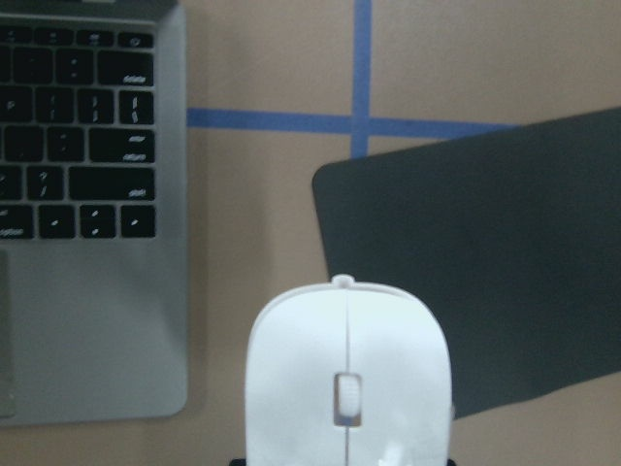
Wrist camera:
1. Compare the depth of the spot at [612, 353] and the spot at [131, 24]; which is closer to the camera?
spot at [131, 24]
2. I need to know which of the spot at [100, 100] and the spot at [281, 366] is farther from the camera.
spot at [100, 100]
3. By what amount is the spot at [28, 29] deeper than the spot at [354, 426] in centimeters? Round it. Just the number.
9
